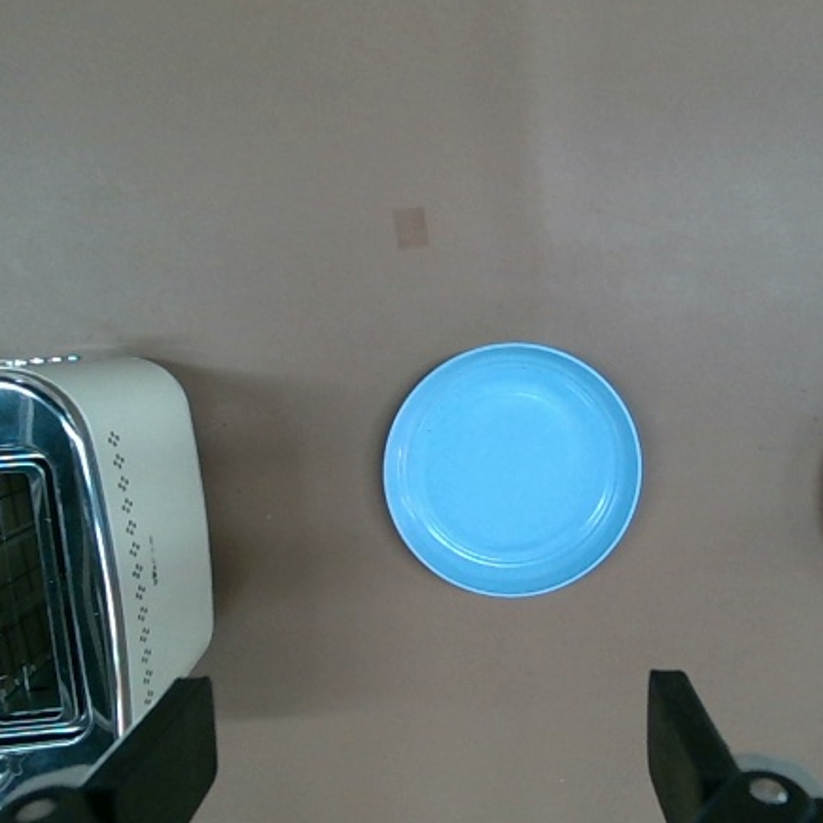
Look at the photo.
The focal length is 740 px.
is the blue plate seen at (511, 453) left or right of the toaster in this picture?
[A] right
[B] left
[A]
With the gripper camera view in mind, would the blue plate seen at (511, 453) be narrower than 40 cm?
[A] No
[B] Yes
[B]
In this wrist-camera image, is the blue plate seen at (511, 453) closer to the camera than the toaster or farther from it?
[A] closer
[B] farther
[B]
